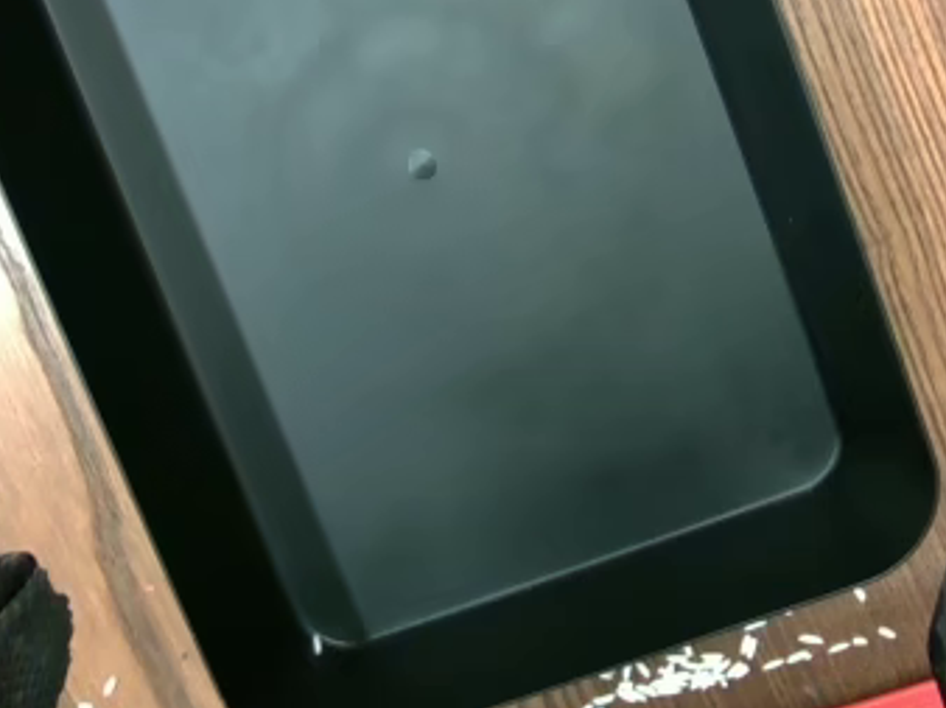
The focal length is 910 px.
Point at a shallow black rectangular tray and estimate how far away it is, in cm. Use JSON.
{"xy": [359, 15], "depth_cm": 25.2}
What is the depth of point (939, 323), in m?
0.26
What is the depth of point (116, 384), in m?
0.24
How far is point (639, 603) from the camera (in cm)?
24.7
